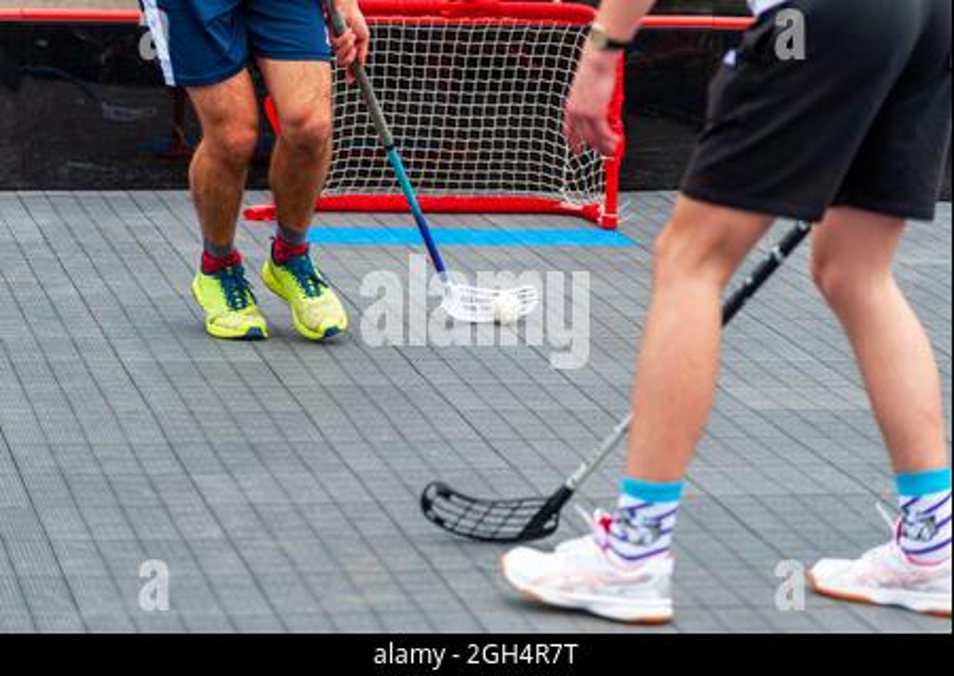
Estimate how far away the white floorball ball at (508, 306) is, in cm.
796.1
